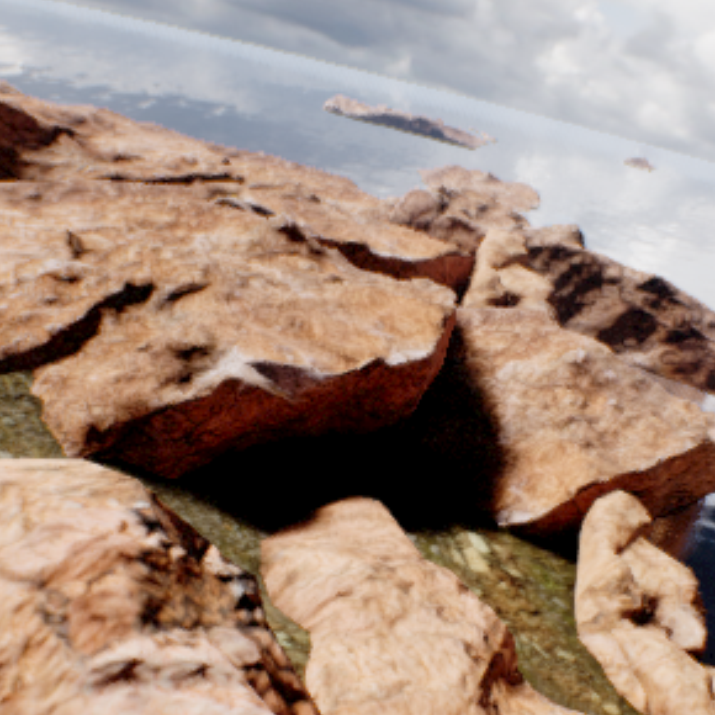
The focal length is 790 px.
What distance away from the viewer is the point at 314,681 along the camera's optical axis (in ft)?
87.1

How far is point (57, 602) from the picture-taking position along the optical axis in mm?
21997

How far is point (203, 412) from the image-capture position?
1529 inches

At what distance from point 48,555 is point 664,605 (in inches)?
1377

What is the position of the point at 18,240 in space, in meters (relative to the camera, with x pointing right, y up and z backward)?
(-21.09, 6.92, -52.52)

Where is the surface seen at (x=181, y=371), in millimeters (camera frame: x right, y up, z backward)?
(-8731, -930, -40521)

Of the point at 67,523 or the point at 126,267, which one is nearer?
the point at 67,523

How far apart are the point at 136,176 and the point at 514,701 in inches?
2622

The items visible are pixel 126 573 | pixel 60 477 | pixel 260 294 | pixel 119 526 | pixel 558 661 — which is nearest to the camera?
pixel 126 573

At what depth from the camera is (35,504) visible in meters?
24.6

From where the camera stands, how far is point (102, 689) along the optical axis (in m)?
20.4

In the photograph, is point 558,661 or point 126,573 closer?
point 126,573

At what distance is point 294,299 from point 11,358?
62.8 ft

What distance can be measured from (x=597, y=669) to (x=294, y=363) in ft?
74.9

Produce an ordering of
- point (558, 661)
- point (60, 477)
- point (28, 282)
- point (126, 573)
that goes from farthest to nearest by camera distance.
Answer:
point (28, 282)
point (558, 661)
point (60, 477)
point (126, 573)

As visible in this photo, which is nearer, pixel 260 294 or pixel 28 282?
pixel 28 282

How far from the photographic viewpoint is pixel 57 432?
3796 cm

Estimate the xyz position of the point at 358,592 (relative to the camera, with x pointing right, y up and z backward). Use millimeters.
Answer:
(87, -9805, -31594)

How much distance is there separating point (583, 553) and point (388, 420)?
15.9 m

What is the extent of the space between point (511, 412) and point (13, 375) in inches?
1389

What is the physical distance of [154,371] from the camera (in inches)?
1576

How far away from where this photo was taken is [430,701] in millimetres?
26860

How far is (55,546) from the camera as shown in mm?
23159
